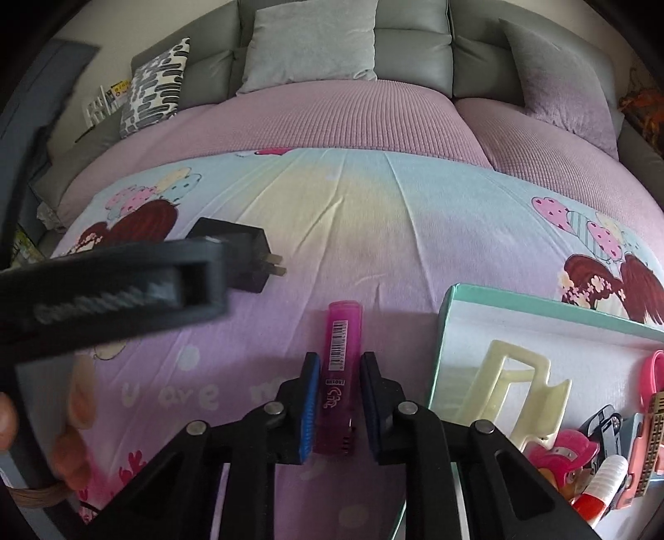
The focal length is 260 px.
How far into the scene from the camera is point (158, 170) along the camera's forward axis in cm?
31.0

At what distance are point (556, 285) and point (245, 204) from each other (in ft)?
0.889

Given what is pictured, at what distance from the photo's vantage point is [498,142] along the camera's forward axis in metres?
0.328

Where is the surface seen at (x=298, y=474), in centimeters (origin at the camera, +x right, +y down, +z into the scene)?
(-1.9, 9.1, 10.4)

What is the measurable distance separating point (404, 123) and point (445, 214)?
241mm

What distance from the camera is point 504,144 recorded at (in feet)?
1.042

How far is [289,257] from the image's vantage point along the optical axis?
0.574 ft

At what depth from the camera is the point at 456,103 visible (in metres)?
0.554

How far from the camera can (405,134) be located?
0.996 ft

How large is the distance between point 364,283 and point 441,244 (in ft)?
0.212

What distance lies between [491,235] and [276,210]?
0.177 meters

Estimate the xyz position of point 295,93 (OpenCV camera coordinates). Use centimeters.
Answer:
(-9.3, -45.5, 44.7)

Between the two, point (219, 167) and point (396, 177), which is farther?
point (219, 167)

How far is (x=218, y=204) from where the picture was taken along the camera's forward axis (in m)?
0.219

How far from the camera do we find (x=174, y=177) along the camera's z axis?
0.278 meters

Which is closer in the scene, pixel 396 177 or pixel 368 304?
pixel 368 304

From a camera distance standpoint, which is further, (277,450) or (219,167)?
(219,167)

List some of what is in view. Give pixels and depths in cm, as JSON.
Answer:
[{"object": "pink highlighter", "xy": [340, 366], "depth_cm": 12.3}, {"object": "pink cover", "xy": [332, 116], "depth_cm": 34.3}, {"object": "green-rimmed white box", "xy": [452, 332], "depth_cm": 13.1}]
